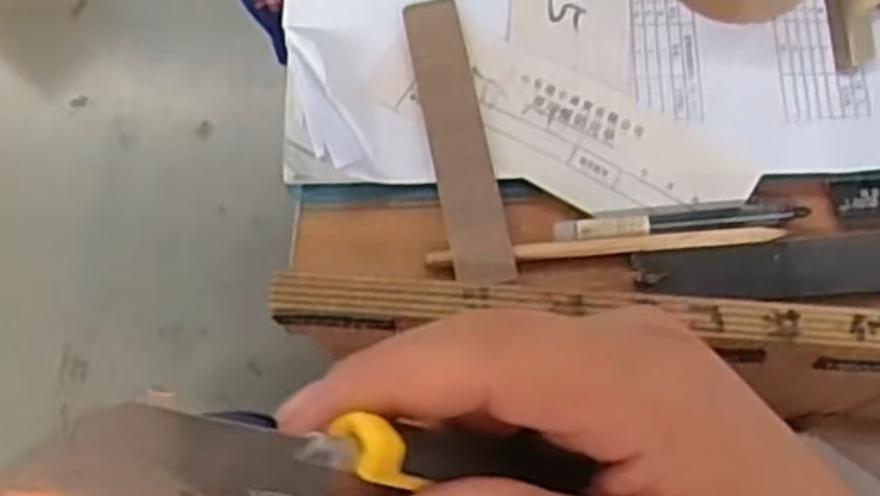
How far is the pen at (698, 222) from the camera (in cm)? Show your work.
Edge pixels: (553, 230), (810, 211)
Physical size parallel to the image plane ≈ 12.1 cm
Size in the image = √((810 - 553)² + (230 - 211)²) = 258 px
Focal length ≈ 930 px
Depth = focal length × physical size / size in the image = 930 × 12.1 / 258 = 43.6 cm
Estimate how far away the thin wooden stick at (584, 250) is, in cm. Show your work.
Edge pixels: (424, 261), (786, 232)
Physical size parallel to the image plane ≈ 17.0 cm
Size in the image = √((786 - 424)² + (261 - 232)²) = 363 px
Depth = focal length × physical size / size in the image = 930 × 17.0 / 363 = 43.6 cm
